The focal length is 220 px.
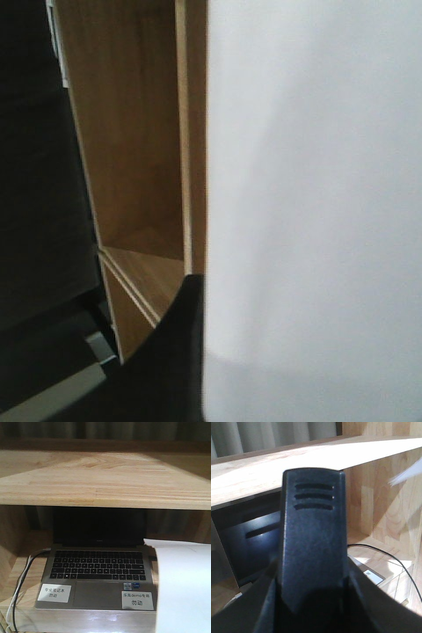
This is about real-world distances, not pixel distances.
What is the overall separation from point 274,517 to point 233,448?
0.218 meters

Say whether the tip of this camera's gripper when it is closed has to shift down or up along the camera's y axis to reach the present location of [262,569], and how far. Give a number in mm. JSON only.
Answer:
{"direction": "down", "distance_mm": 90}

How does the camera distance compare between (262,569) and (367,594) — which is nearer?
(367,594)

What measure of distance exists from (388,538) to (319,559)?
633mm

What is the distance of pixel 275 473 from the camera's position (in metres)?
0.301

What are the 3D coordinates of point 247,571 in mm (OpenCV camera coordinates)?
(-182, 115, 574)

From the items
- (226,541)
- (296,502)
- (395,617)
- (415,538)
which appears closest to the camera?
(395,617)

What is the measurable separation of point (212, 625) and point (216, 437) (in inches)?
24.09

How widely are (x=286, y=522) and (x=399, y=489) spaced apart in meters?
0.555

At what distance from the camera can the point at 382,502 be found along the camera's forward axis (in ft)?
2.157

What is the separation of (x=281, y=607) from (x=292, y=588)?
1.0cm

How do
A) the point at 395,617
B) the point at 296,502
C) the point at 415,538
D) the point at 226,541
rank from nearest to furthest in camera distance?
the point at 395,617 < the point at 296,502 < the point at 226,541 < the point at 415,538

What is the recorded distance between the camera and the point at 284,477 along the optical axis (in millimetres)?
100

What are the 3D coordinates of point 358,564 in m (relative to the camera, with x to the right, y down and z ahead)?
(0.117, 0.103, 0.620)

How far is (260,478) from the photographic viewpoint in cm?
28.2

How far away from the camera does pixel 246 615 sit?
0.069 meters

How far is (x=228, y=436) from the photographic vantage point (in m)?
0.566

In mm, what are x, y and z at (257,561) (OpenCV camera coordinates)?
(-159, 92, 584)

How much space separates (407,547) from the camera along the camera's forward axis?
644 millimetres

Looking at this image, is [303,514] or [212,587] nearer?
[303,514]

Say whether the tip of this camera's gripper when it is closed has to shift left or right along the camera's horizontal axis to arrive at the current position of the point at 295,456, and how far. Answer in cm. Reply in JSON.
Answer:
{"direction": "left", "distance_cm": 3.7}

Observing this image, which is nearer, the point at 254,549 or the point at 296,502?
the point at 296,502

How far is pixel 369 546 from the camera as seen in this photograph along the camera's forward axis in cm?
69.7

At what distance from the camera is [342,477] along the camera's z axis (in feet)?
0.339

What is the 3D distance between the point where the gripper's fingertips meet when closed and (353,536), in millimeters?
658

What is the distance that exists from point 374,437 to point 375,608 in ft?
1.783

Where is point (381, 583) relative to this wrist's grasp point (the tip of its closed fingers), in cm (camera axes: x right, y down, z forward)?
(16.3, 11.4, 42.7)
